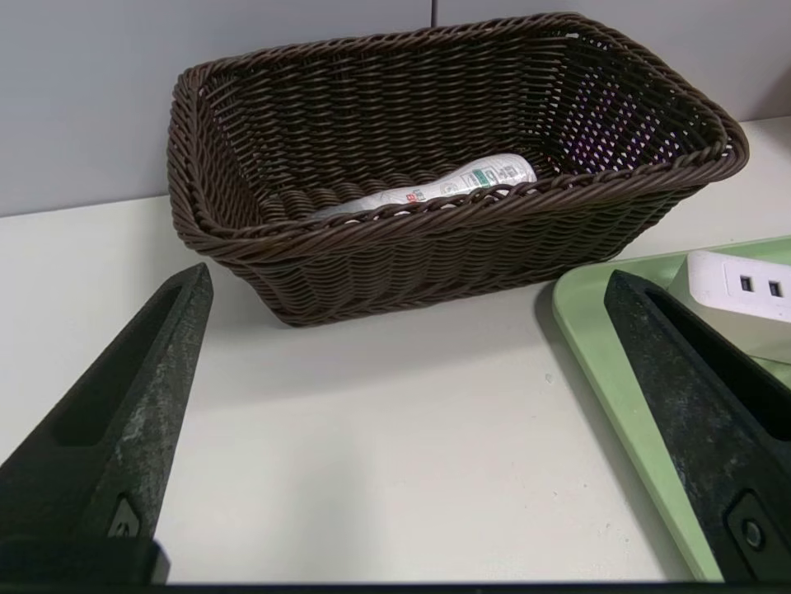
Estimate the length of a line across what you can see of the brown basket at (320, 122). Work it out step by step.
Physical span ≈ 29.7 cm
Edge pixels: (172, 206), (726, 114)
Apparent span = √((726 - 172)² + (206 - 114)²) = 562 px
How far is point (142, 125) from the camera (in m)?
0.39
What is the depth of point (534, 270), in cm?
32.7
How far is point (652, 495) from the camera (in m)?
0.24
